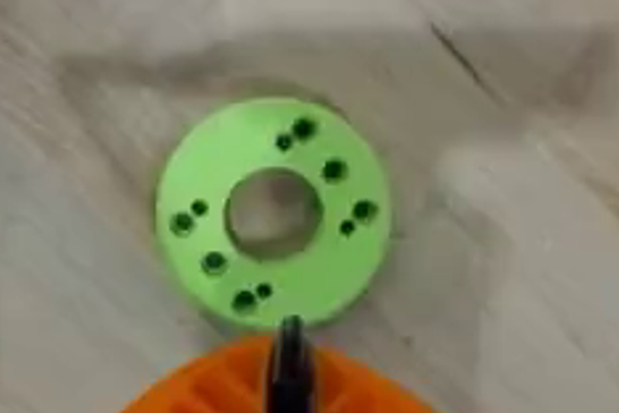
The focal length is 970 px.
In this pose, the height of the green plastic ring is 2.1 cm.
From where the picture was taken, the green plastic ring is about 36.8 cm away.
